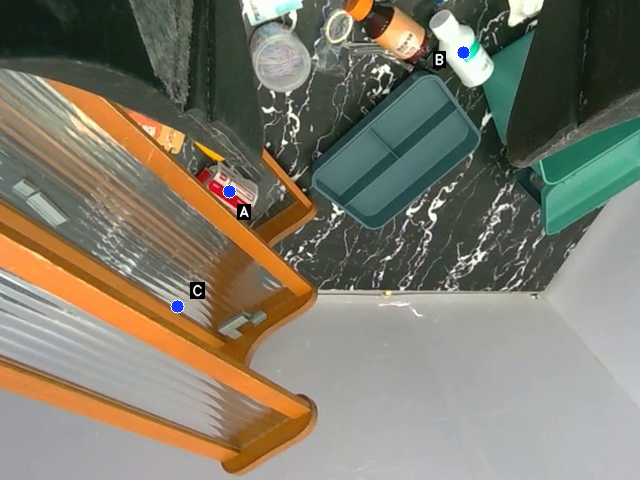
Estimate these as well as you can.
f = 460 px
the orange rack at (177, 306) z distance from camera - 48.8 cm
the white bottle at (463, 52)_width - 4.4 cm
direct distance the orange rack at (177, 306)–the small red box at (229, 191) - 14.9 cm
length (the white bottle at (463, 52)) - 10.6 cm
